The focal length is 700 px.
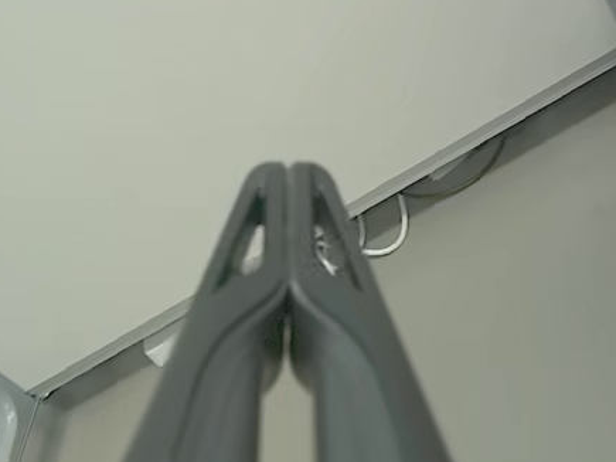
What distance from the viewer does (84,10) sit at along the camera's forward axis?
26.72 inches

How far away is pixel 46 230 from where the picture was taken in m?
0.85

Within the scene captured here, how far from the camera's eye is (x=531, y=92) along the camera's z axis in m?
0.78

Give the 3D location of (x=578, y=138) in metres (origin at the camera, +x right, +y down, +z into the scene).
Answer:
(0.318, -0.110, 0.815)

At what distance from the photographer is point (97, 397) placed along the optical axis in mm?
1058

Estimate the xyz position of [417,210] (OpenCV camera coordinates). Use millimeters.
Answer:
(139, -27, 904)

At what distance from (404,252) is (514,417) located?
0.891 ft

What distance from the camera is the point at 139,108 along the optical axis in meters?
0.75

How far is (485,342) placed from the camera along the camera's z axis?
715mm

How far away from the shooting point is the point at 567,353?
0.65m

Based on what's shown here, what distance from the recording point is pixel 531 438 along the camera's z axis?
62.0 cm

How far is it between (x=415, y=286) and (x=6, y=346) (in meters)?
0.57

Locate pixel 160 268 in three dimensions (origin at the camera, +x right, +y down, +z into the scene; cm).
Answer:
(-19.3, 4.8, 89.9)

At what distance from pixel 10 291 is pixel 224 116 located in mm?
385

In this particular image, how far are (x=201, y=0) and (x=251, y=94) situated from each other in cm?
11.9

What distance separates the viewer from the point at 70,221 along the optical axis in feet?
2.76
